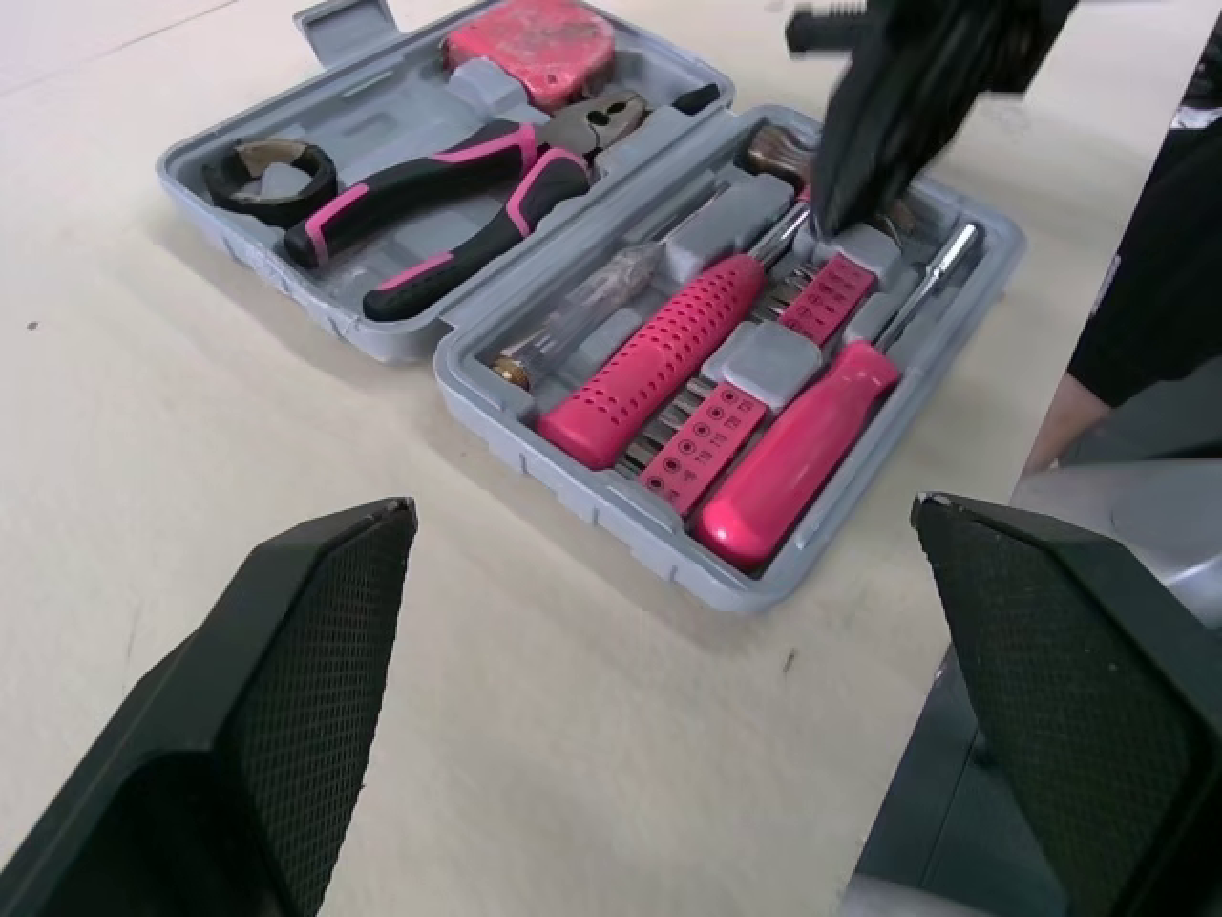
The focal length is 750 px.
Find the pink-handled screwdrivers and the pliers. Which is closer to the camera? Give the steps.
Pink-handled screwdrivers: pixel (661, 358), depth ~ 22.5 cm
Pliers: pixel (430, 193), depth ~ 25.8 cm
Comparison: 22.5 < 25.8
Answer: pink-handled screwdrivers
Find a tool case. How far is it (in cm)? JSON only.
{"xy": [571, 474], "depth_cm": 19.4}
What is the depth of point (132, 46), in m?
0.317
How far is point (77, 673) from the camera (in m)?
0.172
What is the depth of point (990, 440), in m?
0.245
